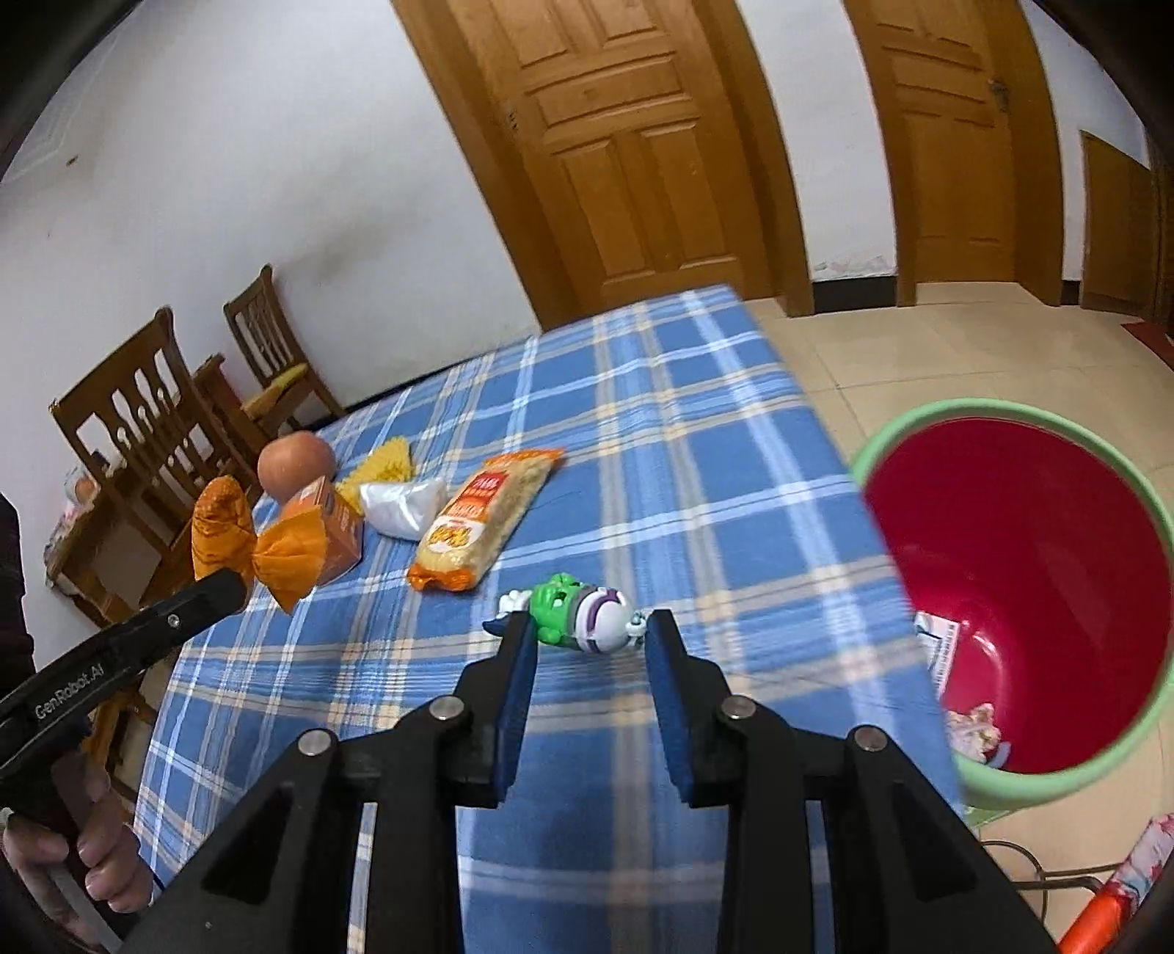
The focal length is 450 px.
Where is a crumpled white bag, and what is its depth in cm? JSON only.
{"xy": [404, 507], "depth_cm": 24.5}
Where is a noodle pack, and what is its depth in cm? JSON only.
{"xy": [485, 522], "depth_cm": 22.2}
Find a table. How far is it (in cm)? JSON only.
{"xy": [661, 412], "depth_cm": 26.4}
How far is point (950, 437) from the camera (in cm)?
22.1
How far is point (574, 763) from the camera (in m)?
0.144
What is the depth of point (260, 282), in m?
1.282
